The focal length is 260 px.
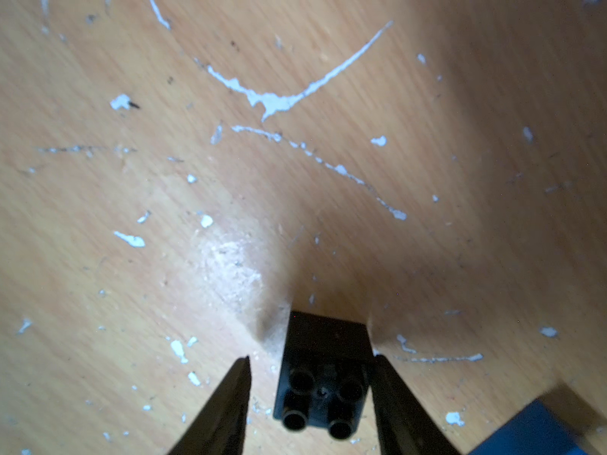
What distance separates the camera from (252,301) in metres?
0.10

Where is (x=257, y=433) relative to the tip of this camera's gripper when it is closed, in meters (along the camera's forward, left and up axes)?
(0.024, 0.022, -0.040)

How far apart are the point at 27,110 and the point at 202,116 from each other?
59 millimetres

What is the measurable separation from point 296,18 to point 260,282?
82mm

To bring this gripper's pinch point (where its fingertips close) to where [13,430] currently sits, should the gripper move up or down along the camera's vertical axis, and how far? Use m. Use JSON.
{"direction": "down", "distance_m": 0.042}

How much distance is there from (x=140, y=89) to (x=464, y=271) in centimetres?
12.6

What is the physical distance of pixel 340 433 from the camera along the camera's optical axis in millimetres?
88

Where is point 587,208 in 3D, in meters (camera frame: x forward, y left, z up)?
(0.086, -0.097, 0.006)

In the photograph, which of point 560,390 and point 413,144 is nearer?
point 413,144

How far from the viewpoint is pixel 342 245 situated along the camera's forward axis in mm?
93

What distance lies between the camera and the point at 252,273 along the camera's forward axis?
9.8 centimetres

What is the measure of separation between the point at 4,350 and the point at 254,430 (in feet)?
0.38

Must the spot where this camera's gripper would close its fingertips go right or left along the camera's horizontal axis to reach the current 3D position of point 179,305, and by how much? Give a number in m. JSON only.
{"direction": "left", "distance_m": 0.051}

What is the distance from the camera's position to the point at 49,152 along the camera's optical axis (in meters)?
0.09

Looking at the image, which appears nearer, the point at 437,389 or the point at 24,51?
the point at 24,51

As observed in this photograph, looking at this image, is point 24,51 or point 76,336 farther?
point 76,336

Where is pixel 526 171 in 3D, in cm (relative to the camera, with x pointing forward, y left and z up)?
(8.4, -7.3, 1.7)

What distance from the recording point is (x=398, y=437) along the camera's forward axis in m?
0.06

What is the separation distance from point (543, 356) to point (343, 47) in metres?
0.13

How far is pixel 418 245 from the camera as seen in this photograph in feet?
0.30

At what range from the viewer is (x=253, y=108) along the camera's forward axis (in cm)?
8.2

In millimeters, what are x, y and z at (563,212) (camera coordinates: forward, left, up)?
(87, -89, 5)

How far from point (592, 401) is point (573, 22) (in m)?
0.14

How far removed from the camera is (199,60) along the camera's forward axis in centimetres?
7.9

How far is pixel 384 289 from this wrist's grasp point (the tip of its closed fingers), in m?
0.04
